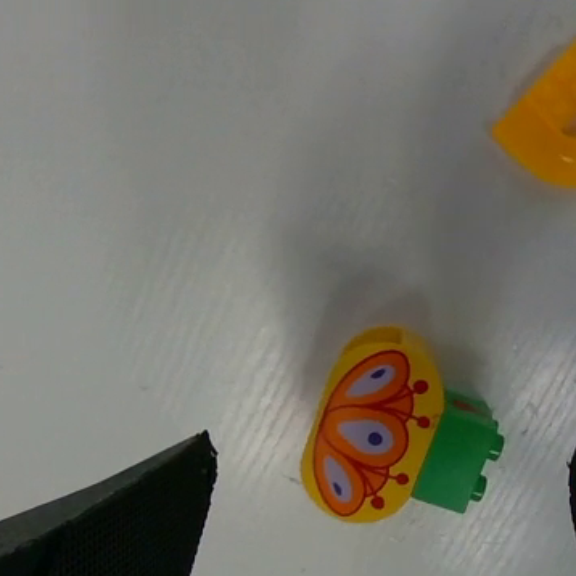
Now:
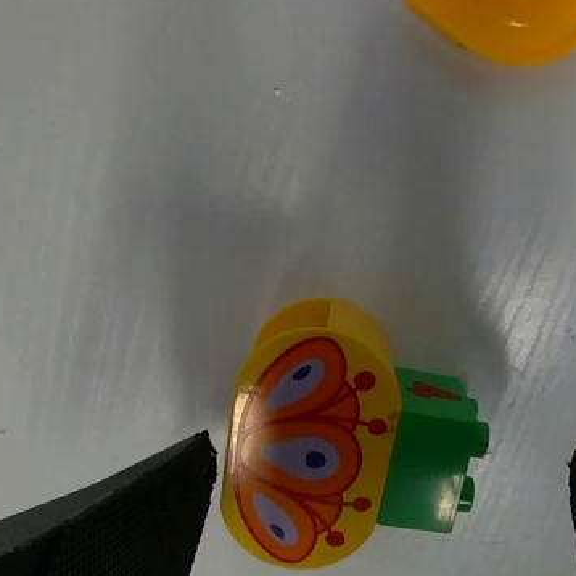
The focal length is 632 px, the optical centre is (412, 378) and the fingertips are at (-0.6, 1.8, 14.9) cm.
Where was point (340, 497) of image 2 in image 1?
[387, 471]
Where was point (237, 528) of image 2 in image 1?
[309, 481]
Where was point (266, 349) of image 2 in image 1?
[355, 354]
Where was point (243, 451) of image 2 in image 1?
[325, 423]
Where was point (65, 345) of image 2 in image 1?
[208, 331]
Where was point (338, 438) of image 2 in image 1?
[394, 426]
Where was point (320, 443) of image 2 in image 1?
[381, 427]
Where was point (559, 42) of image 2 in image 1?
out of view
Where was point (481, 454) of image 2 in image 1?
[496, 459]
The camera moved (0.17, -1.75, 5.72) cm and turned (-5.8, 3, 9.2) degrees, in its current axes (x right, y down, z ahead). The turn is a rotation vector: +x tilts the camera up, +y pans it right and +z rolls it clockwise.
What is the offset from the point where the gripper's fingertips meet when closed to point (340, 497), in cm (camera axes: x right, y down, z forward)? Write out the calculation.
In image 1: (387, 471)
Lens distortion: small
Corrected for the turn = (387, 471) rotated by (5.8, -3, -9.2) degrees = (364, 412)
Disparity in y = 412 - 497 = -85 px
Pixels from centre = 412 - 378 = 34 px
Depth = (focal length * move down - pixels from centre * move ahead) / disparity = (632 * (-1.75) - 34 * 5.72) / (-85) = (-1106 - 194.48) / (-85) = -1300.48 / (-85) = 15.3 cm
Right of the camera = (x - centre x) * depth / focal length = (340 - 412) * 15.3 / 632 = -1.7 cm
Down from the camera = (y - centre y) * depth / focal length = (497 - 378) * 15.3 / 632 = 2.9 cm
Offset = (right, down, depth) - fingertips = (-1.7, 2.9, 15.3) - (-0.6, 1.8, 14.9) = (-1.1, 1.1, 0.4) cm
Would closing now pinch that exact spot? maybe
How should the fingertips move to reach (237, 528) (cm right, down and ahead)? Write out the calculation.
In image 1: (309, 481)
Lens distortion: small
Corrected for the turn = (309, 481) rotated by (5.8, -3, -9.2) degrees = (289, 435)
Disparity in y = 435 - 528 = -93 px
Pixels from centre = 435 - 378 = 57 px
Depth = (focal length * move down - pixels from centre * move ahead) / disparity = (632 * (-1.75) - 57 * 5.72) / (-93) = (-1106 - 326.04) / (-93) = -1432.04 / (-93) = 15.4 cm
Right of the camera = (x - centre x) * depth / focal length = (237 - 412) * 15.4 / 632 = -4.3 cm
Down from the camera = (y - centre y) * depth / focal length = (528 - 378) * 15.4 / 632 = 3.7 cm
Offset = (right, down, depth) - fingertips = (-4.3, 3.7, 15.4) - (-0.6, 1.8, 14.9) = (-3.7, 1.9, 0.5) cm
Would closing now pinch that exact spot? maybe
